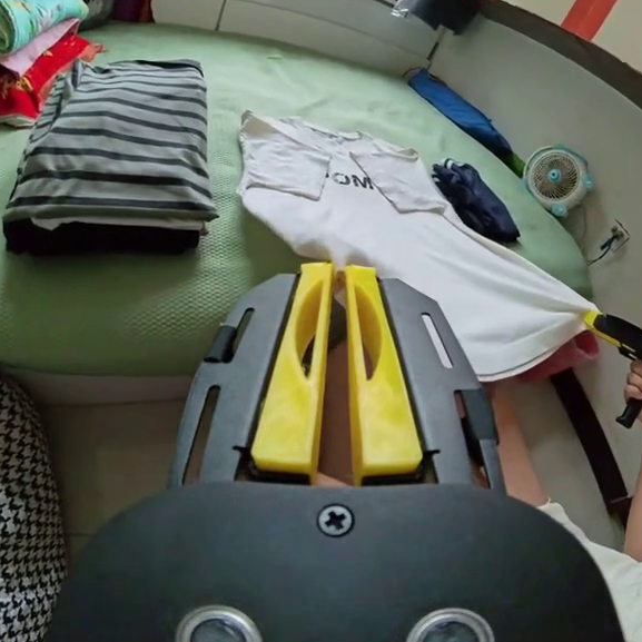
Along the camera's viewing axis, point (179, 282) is 0.458 m out.
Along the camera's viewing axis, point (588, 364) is 1.199 m out.
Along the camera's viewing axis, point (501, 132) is 1.399 m out.
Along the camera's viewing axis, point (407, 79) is 1.697 m out.
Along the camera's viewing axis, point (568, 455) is 1.182 m out.
